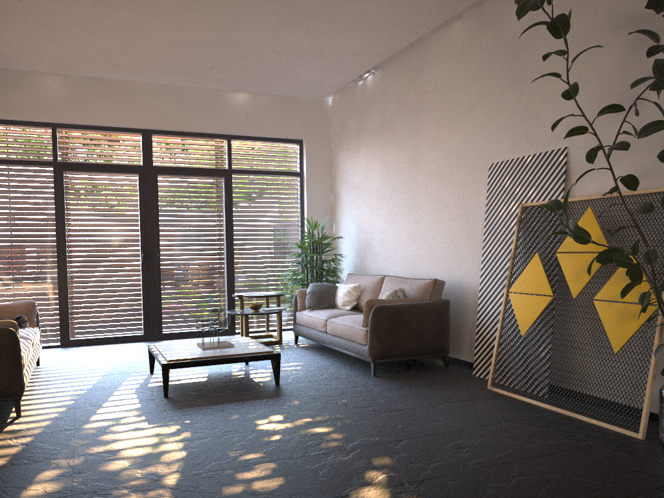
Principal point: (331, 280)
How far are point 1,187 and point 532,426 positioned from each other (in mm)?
6815

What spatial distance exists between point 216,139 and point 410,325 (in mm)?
4399

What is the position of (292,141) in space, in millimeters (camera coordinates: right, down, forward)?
(-594, -2112, 8688)

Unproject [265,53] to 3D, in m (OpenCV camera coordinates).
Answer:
(-0.74, -2.53, 6.40)

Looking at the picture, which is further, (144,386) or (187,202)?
(187,202)

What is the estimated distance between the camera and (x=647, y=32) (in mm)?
3356

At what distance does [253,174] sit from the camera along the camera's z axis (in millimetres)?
8528

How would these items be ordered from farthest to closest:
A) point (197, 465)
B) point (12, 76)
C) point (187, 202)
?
point (187, 202) > point (12, 76) > point (197, 465)

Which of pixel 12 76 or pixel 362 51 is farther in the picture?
pixel 12 76

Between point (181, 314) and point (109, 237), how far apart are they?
145 cm

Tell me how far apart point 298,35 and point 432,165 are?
77.4 inches

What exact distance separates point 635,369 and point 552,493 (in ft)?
5.65

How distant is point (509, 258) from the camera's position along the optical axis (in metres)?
5.14

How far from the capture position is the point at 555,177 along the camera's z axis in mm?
4696

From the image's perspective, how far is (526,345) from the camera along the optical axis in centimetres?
466

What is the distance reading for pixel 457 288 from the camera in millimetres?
6021

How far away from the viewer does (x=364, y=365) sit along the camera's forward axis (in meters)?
6.06

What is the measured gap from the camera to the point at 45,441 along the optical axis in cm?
375

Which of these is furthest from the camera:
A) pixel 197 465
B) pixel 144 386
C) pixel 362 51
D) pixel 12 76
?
pixel 12 76

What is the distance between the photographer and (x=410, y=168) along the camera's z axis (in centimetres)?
680

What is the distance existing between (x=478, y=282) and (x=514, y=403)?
1.52 m

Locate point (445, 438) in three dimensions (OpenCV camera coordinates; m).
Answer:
(0.73, 1.01, 3.69)

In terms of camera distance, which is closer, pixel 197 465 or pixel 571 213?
pixel 197 465
